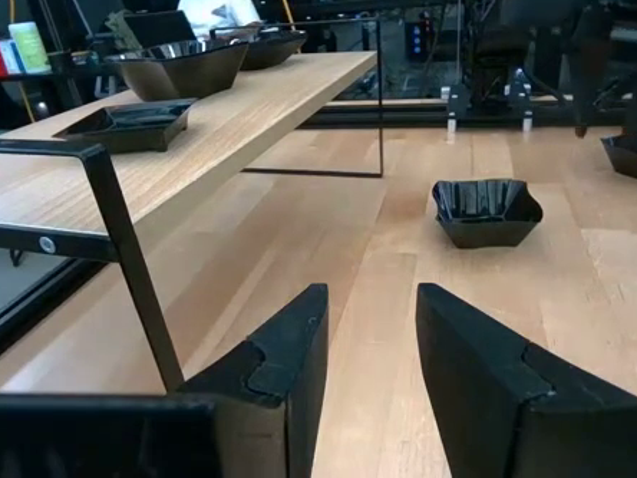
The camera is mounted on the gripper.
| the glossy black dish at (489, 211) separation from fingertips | 33.4 centimeters. |
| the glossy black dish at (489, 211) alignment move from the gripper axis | 12.9 centimeters right; 7.6 centimeters down. |
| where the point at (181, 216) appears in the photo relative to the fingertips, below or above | Above. |
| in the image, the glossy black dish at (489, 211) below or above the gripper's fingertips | Above. |
